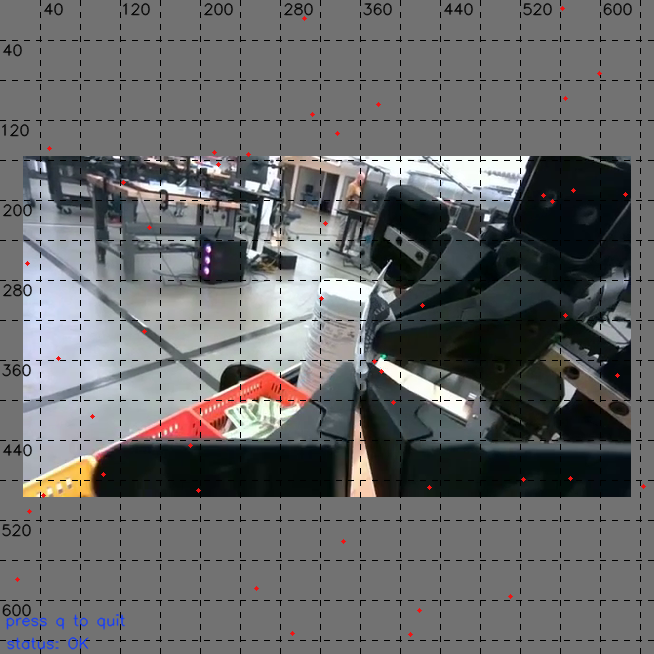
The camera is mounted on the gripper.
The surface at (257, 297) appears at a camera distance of 3.31 m.
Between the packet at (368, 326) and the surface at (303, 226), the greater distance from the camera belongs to the surface at (303, 226).
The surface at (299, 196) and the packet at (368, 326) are 5.47 m apart.
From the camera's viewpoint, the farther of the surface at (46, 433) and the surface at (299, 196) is the surface at (299, 196).
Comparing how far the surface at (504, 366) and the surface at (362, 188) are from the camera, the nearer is the surface at (504, 366).
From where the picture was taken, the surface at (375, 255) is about 0.22 m away.
